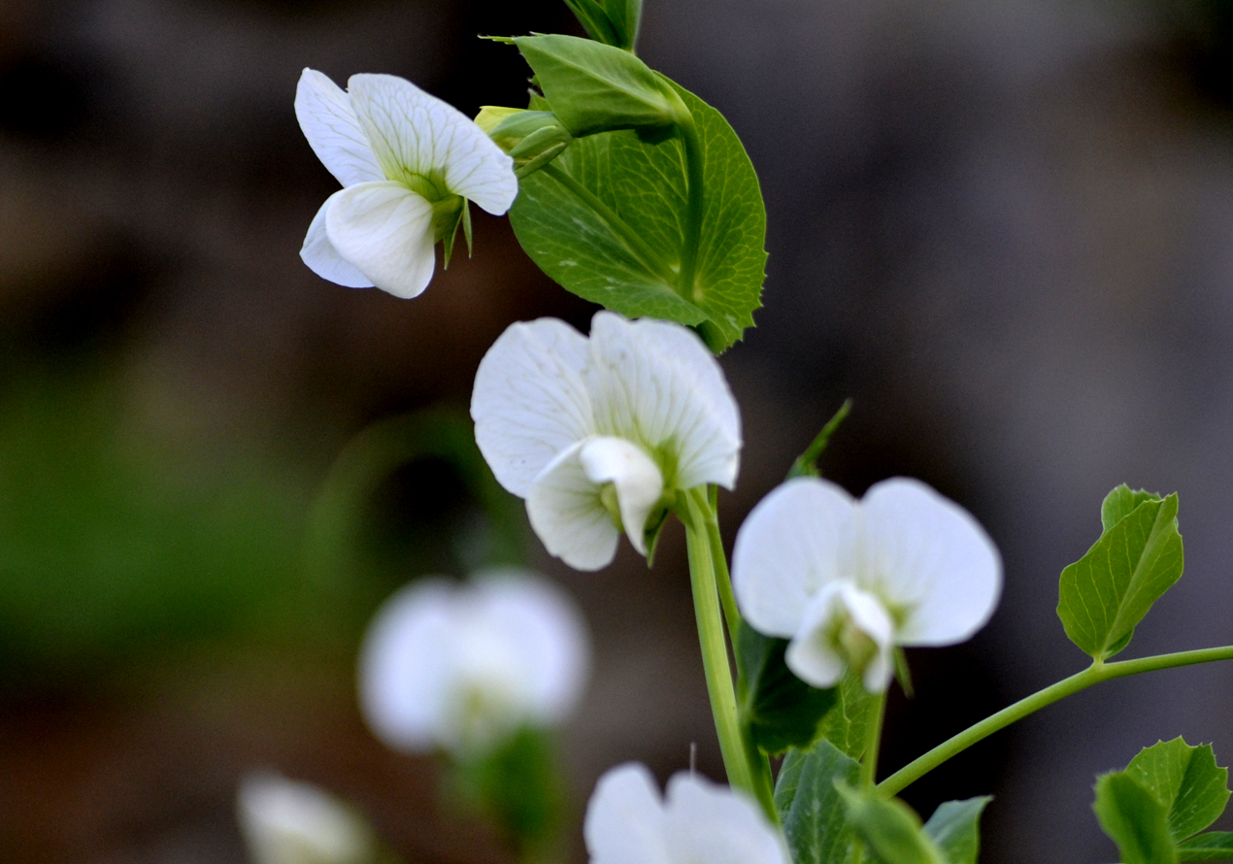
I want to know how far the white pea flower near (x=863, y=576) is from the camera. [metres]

~0.196 m

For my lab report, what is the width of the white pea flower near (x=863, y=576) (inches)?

~1.3 in

